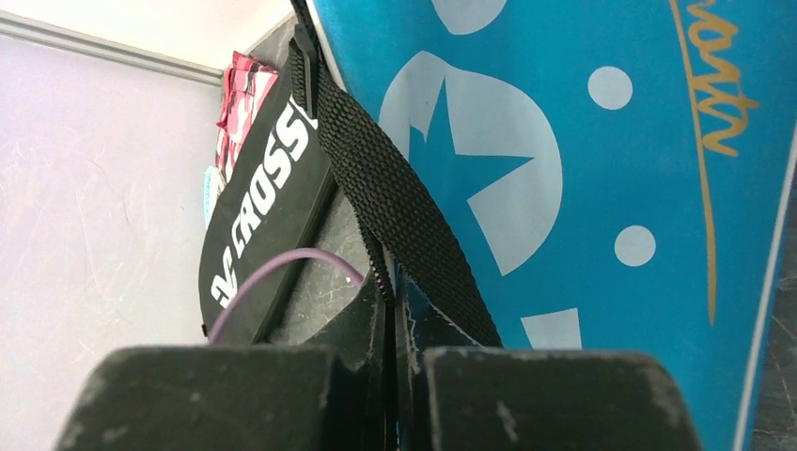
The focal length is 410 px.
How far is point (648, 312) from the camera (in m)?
0.203
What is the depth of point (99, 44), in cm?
73.2
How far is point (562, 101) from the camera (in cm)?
20.8
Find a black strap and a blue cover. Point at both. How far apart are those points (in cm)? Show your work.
Black strap: pixel (399, 216), depth ≈ 11.7 cm
Blue cover: pixel (587, 117), depth ≈ 20.7 cm
Difference across the image ≈ 11.0 cm
Depth difference = 20.7 - 11.7 = 9.0 cm
Distance = √(difference across the image² + depth difference²) = √(11.0² + 9.0²) = 14.2 cm
